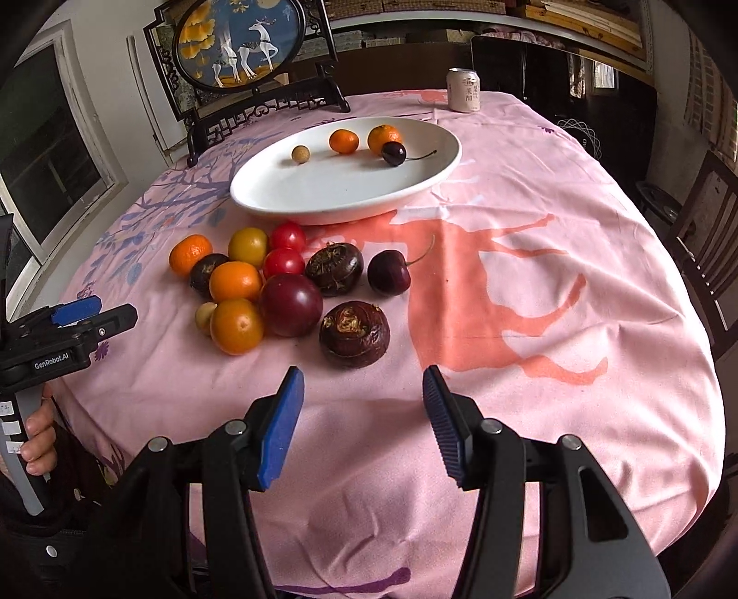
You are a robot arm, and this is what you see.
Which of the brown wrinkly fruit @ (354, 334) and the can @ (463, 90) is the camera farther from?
can
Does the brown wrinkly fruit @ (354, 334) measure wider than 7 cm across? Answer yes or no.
no
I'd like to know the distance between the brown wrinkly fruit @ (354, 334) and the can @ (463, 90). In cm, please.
51
